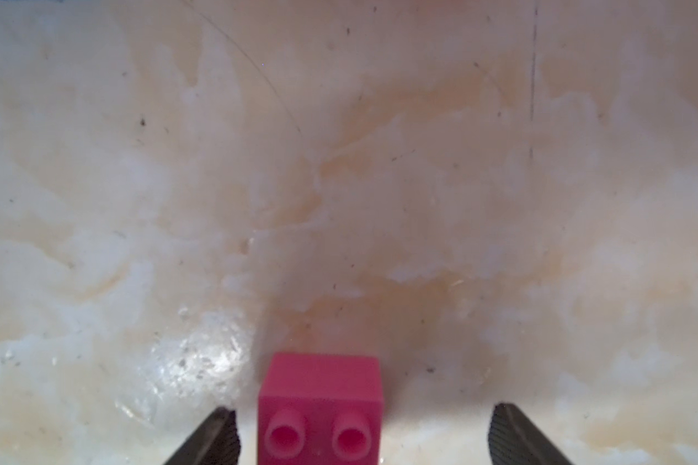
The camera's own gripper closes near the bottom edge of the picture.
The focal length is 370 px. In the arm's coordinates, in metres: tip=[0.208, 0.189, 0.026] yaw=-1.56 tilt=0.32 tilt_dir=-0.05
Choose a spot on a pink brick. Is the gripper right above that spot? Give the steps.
Pink brick: pixel (321, 391)
Going straight down, the gripper lands at: (362, 438)
Error right in the picture ≈ -0.011 m
Error up in the picture ≈ 0.010 m
Picture right, in the arm's axes = (cos(yaw), sin(yaw)) = (cos(-1.56), sin(-1.56)) = (0.011, -1.000)
Picture up, in the arm's axes = (-sin(yaw), cos(yaw)) = (1.000, 0.011)
Move = error right × picture right + error up × picture up = -0.011 × (0.011, -1.000) + 0.010 × (1.000, 0.011) = (0.010, 0.011) m
Goal = tip + move = (0.208, 0.189) + (0.010, 0.011) = (0.218, 0.200) m
Distance to move = √(0.010² + 0.011²) = 0.015 m
Lined up (within 0.02 m)? 0.015 < 0.02, so yes
